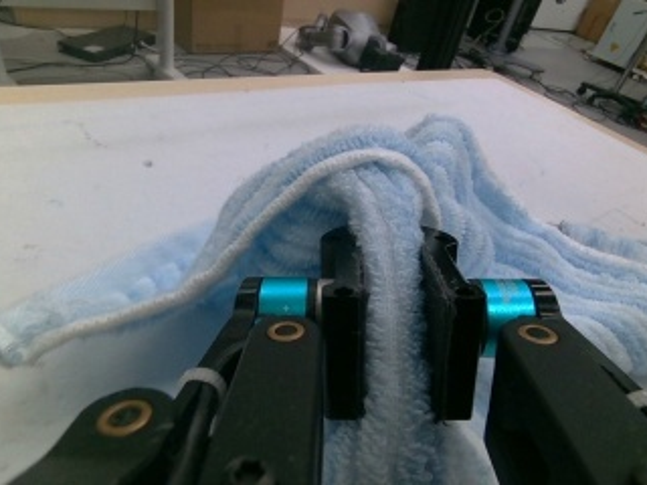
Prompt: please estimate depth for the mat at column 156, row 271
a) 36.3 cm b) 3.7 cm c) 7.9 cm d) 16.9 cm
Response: d

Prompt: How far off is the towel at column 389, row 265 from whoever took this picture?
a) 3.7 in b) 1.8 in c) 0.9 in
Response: a

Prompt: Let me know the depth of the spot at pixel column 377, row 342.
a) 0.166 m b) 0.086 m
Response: b

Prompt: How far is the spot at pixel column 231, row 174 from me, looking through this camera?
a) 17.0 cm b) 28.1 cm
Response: b

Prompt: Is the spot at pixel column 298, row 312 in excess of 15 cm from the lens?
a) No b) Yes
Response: a

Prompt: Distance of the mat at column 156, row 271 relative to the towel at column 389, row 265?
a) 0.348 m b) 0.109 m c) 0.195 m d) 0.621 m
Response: b

